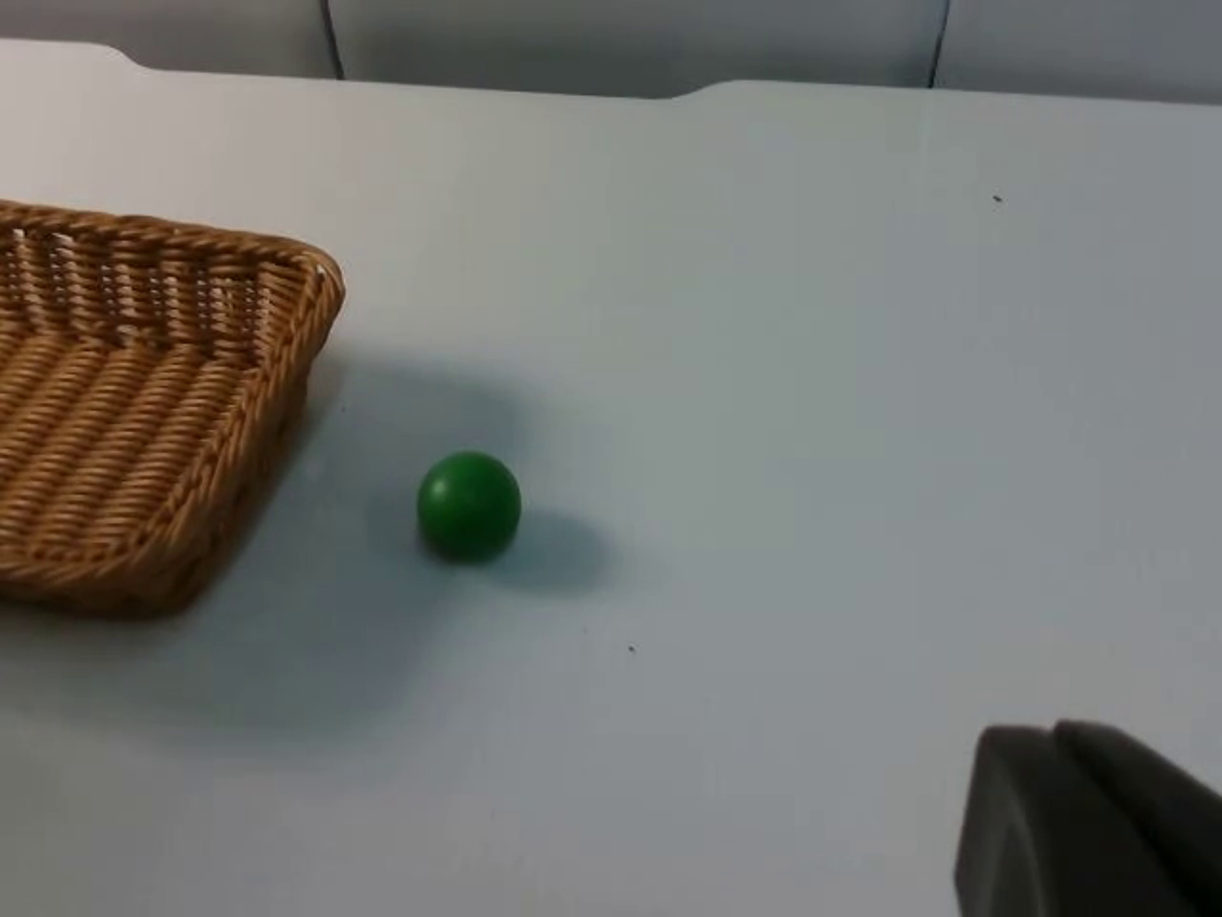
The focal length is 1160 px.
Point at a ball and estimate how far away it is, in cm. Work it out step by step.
Pixel: (468, 505)
Edges: (468, 451), (468, 564)
Apparent span = 564 - 451 = 113 px
True span ≈ 4.7 cm
Distance from the camera = focal length × true span / apparent span = 1160 × 4.7 / 113 = 48.2 cm
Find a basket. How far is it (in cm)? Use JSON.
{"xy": [134, 402], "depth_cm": 54.7}
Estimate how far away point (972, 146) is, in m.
0.707
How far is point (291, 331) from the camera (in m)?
0.507
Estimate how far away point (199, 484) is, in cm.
45.3
